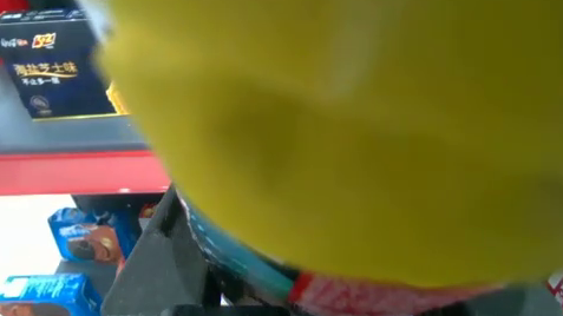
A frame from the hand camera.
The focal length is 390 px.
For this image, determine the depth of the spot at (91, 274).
approx. 642 mm
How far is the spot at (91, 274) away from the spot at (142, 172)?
approx. 368 mm
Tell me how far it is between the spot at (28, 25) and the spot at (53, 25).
approx. 22 mm
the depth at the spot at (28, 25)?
approx. 336 mm
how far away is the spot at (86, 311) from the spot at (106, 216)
approx. 144 mm
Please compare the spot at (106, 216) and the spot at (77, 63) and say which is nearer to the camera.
the spot at (77, 63)
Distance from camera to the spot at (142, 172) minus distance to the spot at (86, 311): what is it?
approx. -219 mm
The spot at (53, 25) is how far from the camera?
approx. 337 mm
